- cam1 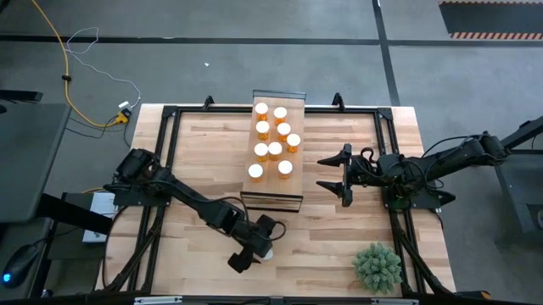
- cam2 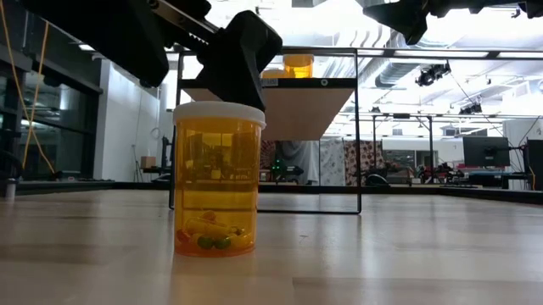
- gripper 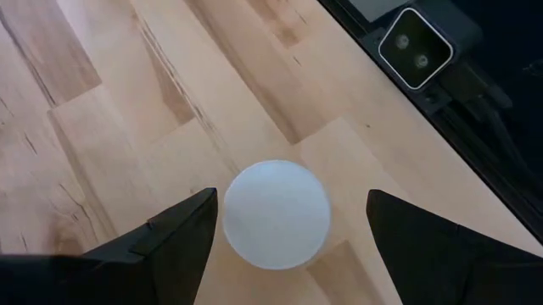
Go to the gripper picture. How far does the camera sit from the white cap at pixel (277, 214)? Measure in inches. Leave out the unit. 4
